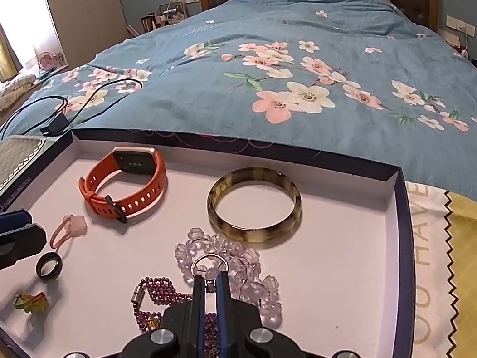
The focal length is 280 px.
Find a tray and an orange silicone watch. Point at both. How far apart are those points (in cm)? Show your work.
Tray: pixel (346, 272), depth: about 14.2 cm
Orange silicone watch: pixel (127, 159), depth: about 21.7 cm
Difference in the image plane: about 16.3 cm
Depth difference = 21.7 - 14.2 = 7.5 cm
Straight-line distance = sqrt(difference in the image plane^2 + depth difference^2) = sqrt(16.3^2 + 7.5^2) = 17.9 cm
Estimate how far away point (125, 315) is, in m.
0.145
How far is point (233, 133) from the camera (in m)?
0.381
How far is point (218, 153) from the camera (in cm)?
20.4
